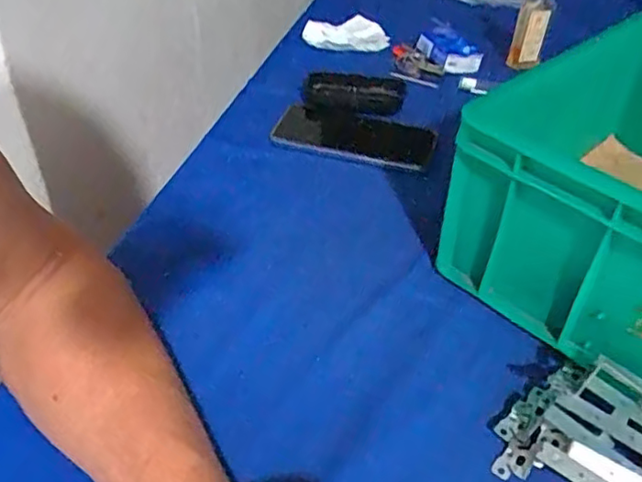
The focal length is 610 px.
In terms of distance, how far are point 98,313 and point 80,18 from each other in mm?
808

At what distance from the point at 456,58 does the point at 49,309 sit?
0.519 m

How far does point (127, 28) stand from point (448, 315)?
0.791 metres

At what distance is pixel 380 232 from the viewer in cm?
52.8

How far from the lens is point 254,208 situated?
569 mm

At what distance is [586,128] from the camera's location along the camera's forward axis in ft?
1.938

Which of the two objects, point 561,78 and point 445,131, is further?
point 445,131

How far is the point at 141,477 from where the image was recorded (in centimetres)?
30.2

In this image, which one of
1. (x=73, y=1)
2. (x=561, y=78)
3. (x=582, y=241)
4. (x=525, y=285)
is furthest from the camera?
(x=73, y=1)

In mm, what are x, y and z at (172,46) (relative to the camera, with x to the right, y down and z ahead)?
(-249, -327, 1031)

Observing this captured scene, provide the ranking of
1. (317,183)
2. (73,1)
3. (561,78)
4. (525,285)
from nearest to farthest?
(525,285) → (561,78) → (317,183) → (73,1)

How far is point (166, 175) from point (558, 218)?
0.759m

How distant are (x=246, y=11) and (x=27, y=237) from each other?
2.891 ft

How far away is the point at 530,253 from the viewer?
42.0 cm

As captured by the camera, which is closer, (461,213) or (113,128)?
(461,213)

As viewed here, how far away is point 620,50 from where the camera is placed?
18.22 inches

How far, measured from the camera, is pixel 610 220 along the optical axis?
354 mm

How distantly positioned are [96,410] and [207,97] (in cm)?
79.7

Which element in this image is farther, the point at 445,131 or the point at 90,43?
the point at 90,43

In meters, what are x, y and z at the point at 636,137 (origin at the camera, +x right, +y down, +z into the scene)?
(0.298, -0.098, 0.578)

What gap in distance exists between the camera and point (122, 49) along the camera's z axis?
101.2 cm

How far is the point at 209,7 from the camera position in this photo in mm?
1054

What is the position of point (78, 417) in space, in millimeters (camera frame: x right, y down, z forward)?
(-132, 96, 334)
